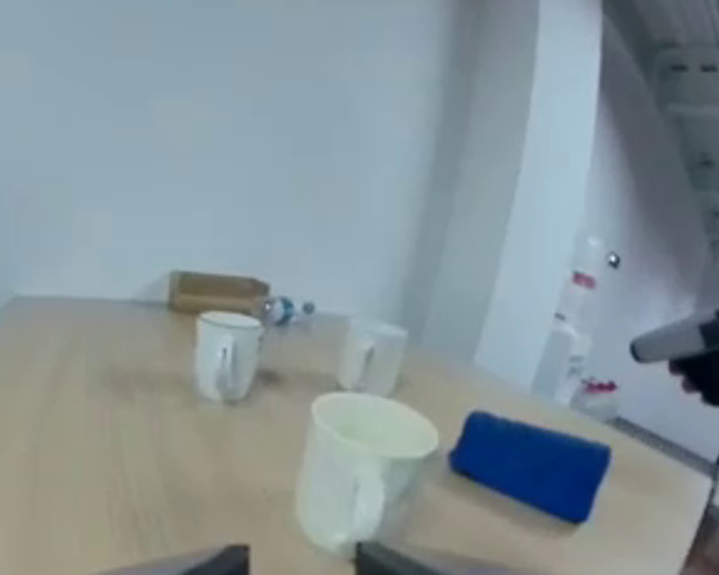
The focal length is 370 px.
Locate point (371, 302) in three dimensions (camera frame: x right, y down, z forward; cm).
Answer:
(4.2, 4.8, 125.5)

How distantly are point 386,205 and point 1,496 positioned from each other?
1.185 metres

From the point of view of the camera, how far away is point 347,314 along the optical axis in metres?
1.195

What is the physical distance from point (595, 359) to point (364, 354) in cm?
294.9

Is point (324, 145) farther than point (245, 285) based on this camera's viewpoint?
Yes

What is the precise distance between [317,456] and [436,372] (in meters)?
0.557

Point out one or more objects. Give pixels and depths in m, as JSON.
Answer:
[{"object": "mug", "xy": [359, 466], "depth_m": 0.202}, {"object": "cloth", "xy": [528, 466], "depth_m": 0.316}]

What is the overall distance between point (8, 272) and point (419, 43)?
135.0 cm

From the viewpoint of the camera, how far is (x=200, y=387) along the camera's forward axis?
0.390m

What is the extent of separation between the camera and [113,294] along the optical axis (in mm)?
771

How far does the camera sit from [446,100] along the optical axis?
130.4 centimetres

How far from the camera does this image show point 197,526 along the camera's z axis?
0.196 m

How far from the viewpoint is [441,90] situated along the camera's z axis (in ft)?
4.212

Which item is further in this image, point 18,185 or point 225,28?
point 225,28

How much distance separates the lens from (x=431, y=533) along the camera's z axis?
9.84 inches

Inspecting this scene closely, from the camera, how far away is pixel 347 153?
1103 millimetres

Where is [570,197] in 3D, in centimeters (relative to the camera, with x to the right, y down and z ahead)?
(83.1, -36.9, 145.6)

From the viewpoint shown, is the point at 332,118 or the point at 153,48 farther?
the point at 332,118
